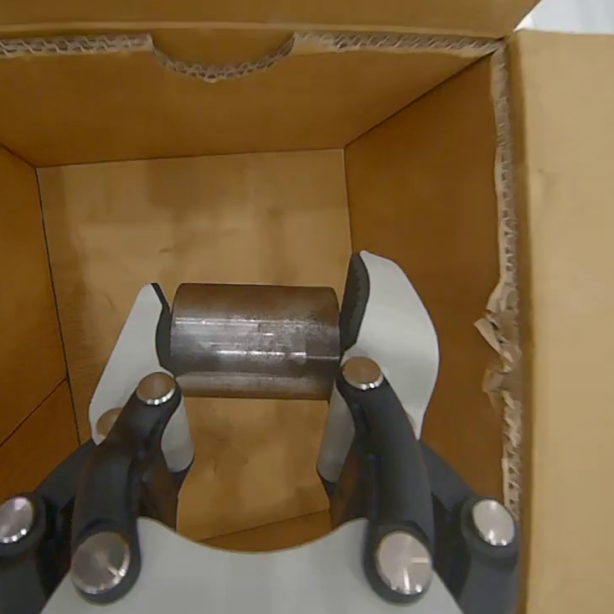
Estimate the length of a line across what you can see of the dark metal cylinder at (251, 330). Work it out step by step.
True size ~ 3.2 cm
Edge pixels: (250, 398), (253, 284)
Size in the image = sqrt((253 - 250)**2 + (398 - 284)**2) = 114 px
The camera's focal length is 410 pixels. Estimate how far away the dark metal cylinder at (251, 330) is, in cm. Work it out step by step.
Depth = focal length * true size / size in the image = 410 * 3.2 / 114 = 11.5 cm
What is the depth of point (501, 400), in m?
0.182
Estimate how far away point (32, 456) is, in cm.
20.9
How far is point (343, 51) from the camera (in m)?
0.152
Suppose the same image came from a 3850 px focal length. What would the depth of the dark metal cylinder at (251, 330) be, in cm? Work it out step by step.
Depth = focal length * true size / size in the image = 3850 * 3.2 / 114 = 108.1 cm
